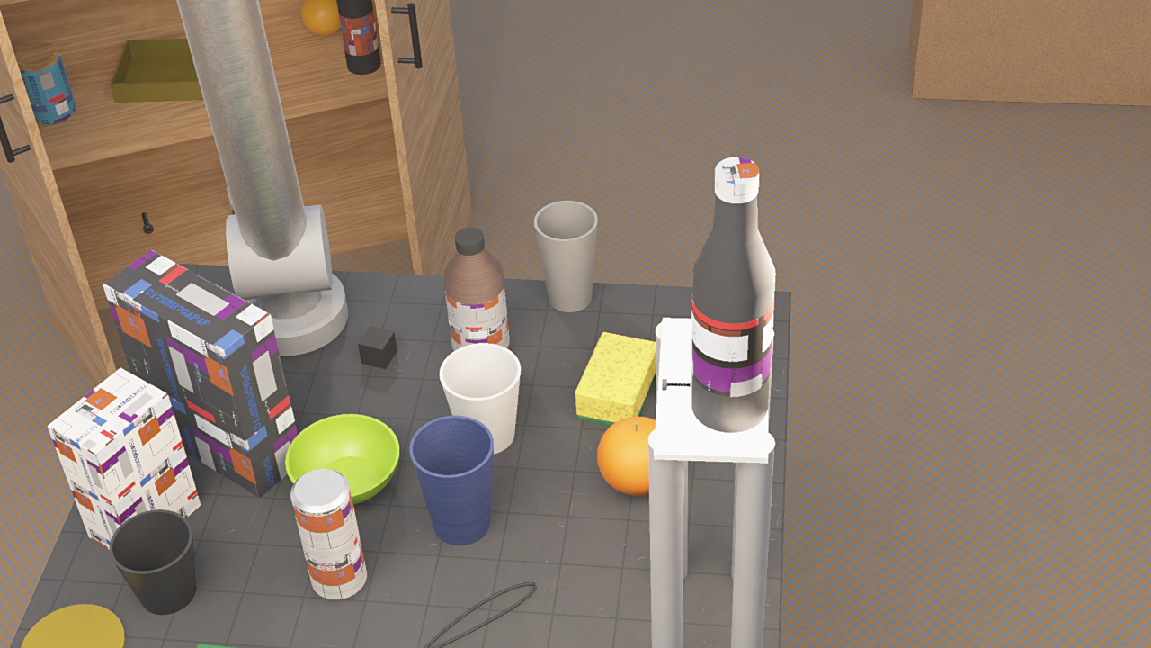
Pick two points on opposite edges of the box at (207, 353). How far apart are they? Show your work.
Physical size ≈ 25.2 cm
Edge pixels: (141, 258), (285, 466)
Size in pixels = √((285 - 141)² + (466 - 258)²) = 253 px
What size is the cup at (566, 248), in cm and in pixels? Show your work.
Physical size ≈ 12.4 cm
Edge pixels: (566, 201), (566, 311)
Size in pixels = 311 - 201 = 110 px
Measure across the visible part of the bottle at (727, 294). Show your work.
Physical size ≈ 5.8 cm
Edge pixels: (693, 294), (774, 296)
Size in pixels = √((774 - 693)² + (296 - 294)²) = 81 px
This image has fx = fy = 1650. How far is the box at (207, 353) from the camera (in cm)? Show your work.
Depth = focal length × physical size / size in pixels = 1650 × 25.2 / 253 = 164.3 cm
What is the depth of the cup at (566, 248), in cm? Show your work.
Depth = focal length × physical size / size in pixels = 1650 × 12.4 / 110 = 186.0 cm
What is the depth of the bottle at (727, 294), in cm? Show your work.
Depth = focal length × physical size / size in pixels = 1650 × 5.8 / 81 = 118.1 cm
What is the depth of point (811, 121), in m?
3.302
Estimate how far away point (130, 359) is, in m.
1.664
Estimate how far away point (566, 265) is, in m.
1.791
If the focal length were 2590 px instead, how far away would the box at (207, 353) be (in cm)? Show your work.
Depth = focal length × physical size / size in pixels = 2590 × 25.2 / 253 = 258.0 cm
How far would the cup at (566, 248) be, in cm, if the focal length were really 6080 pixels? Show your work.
Depth = focal length × physical size / size in pixels = 6080 × 12.4 / 110 = 685.4 cm
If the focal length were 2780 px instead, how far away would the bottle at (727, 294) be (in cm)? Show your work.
Depth = focal length × physical size / size in pixels = 2780 × 5.8 / 81 = 199.1 cm
